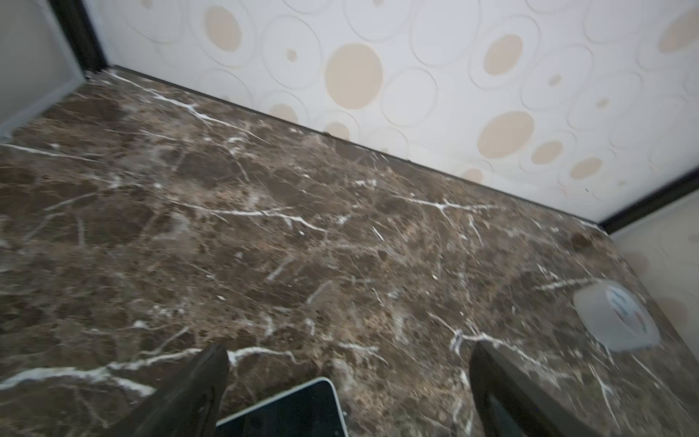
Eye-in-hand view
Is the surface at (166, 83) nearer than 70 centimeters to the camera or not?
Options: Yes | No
Yes

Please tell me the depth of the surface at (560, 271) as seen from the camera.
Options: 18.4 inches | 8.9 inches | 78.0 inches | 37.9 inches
18.4 inches

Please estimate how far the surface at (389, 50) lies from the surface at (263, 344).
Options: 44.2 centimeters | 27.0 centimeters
44.2 centimeters

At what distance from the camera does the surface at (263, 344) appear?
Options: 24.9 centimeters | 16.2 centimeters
24.9 centimeters

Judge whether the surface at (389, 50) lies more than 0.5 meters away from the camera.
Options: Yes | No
No

